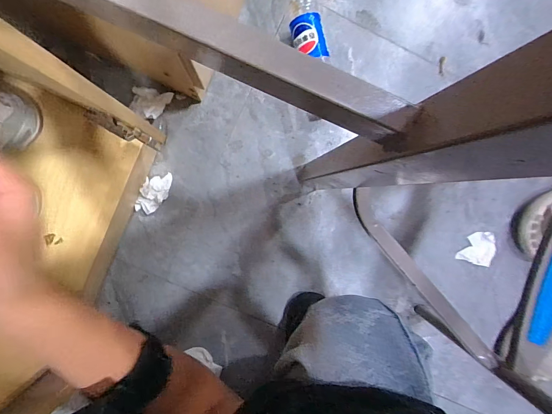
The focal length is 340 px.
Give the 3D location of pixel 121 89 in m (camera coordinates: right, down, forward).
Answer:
(-0.285, -0.216, 0.620)

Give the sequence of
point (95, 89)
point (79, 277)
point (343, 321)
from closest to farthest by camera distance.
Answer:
1. point (343, 321)
2. point (95, 89)
3. point (79, 277)

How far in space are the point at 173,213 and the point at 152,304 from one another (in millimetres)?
174

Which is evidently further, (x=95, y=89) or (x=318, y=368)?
(x=95, y=89)

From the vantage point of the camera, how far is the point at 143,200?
610mm

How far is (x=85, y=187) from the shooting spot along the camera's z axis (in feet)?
1.706

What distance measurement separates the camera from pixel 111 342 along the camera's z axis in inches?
10.85

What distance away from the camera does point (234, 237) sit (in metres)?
0.641

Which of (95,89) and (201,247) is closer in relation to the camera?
(95,89)

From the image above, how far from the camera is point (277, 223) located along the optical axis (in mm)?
645

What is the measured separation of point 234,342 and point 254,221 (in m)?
0.239

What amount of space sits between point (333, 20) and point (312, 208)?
1.172 ft

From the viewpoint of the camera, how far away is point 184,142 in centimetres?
63.0

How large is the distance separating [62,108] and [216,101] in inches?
9.80

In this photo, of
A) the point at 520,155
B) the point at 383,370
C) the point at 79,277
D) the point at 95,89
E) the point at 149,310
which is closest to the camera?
the point at 520,155

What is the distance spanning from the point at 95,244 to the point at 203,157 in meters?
0.236

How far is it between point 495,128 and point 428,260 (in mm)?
603

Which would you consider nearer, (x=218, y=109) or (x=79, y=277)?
(x=79, y=277)

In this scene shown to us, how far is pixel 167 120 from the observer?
0.623 m

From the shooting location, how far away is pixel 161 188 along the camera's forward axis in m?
0.613

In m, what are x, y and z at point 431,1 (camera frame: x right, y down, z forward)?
(0.297, -0.394, 0.644)

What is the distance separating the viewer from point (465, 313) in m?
0.692

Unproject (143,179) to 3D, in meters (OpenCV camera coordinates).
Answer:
(-0.239, -0.049, 0.606)
